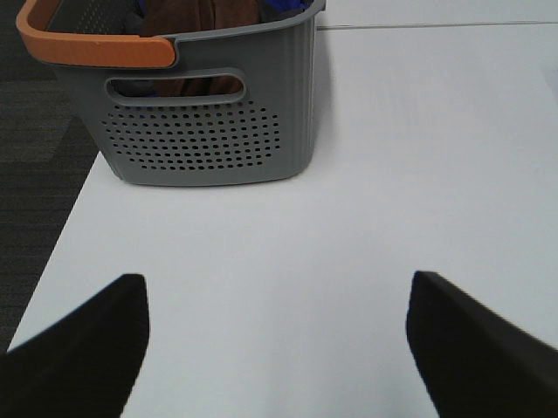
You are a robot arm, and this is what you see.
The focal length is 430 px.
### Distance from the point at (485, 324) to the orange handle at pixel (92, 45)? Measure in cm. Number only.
32.5

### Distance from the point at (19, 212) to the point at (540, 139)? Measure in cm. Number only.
143.5

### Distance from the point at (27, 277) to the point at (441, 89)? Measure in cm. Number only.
119.3

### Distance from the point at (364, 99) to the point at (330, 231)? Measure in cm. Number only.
21.6

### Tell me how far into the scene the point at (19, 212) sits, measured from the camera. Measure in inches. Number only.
54.5

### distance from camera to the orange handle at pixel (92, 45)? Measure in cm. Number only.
31.8

